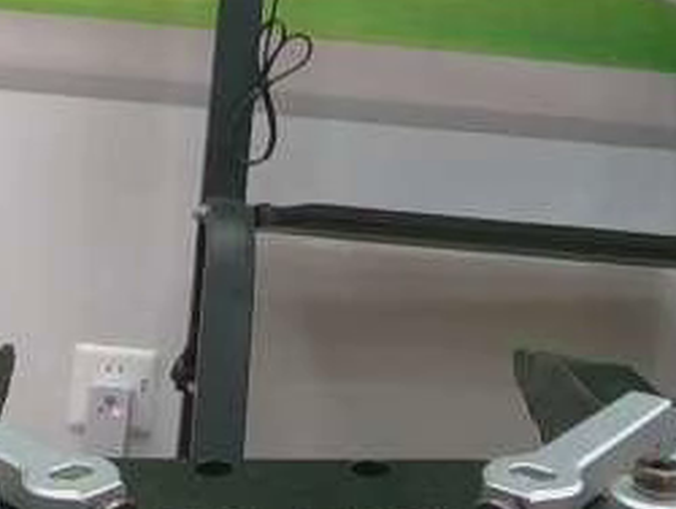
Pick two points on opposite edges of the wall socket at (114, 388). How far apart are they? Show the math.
Real size ≈ 8.2 cm
Edges: (72, 385), (152, 392)
Size in pixels = sqrt((152 - 72)^2 + (392 - 385)^2) = 80 px
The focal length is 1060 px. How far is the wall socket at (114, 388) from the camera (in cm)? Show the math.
Distance = focal length * real size / size in pixels = 1060 * 8.2 / 80 = 108.7 cm
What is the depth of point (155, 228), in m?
1.098
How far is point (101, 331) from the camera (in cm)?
108.4
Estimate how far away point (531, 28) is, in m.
1.142
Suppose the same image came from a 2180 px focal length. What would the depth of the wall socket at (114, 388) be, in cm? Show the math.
Distance = focal length * real size / size in pixels = 2180 * 8.2 / 80 = 223.4 cm
